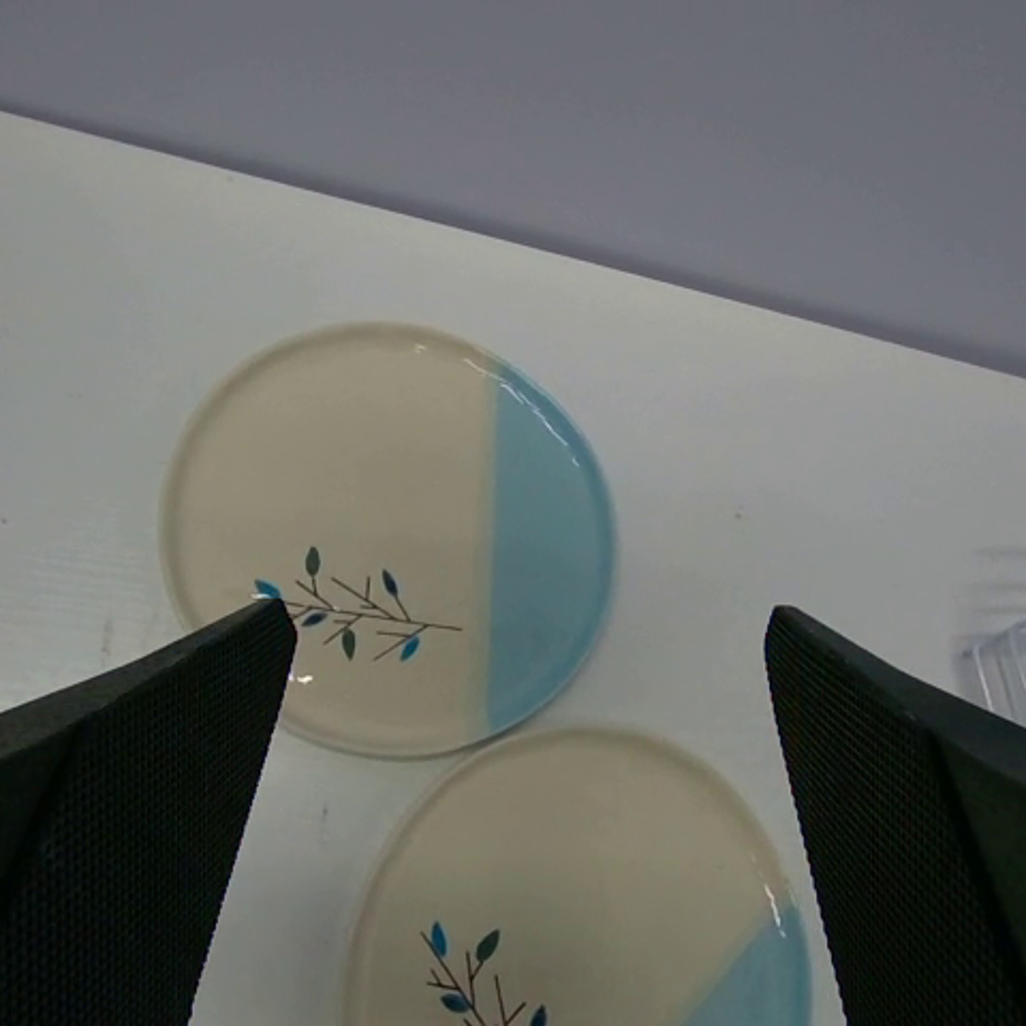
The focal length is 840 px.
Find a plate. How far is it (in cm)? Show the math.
Position in the image: (377, 479)
Edge pixels: (233, 376), (552, 695)
Size in pixels = √((552 − 233)² + (695 − 376)²) = 451 px
Actual size ≈ 20.9 cm
Depth = focal length × actual size / size in pixels = 840 × 20.9 / 451 = 38.9 cm
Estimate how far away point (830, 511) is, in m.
0.483
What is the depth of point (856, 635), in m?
0.459
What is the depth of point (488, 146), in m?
0.418
